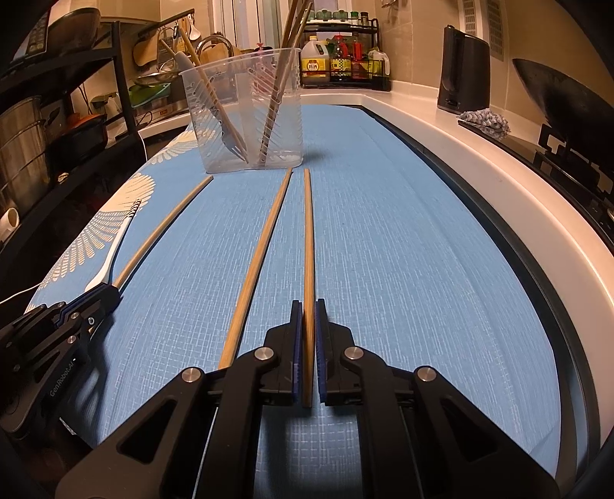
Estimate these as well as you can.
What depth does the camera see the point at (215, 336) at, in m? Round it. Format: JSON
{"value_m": 0.12}
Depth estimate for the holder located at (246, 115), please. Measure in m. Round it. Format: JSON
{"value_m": 0.25}
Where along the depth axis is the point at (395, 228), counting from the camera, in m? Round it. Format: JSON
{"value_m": 0.18}
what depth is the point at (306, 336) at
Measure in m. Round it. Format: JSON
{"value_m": 0.12}
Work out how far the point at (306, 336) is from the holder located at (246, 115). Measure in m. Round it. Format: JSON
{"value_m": 0.26}
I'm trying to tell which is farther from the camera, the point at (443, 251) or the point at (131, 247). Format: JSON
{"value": "point at (131, 247)"}
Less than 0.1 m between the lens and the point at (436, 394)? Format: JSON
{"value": true}
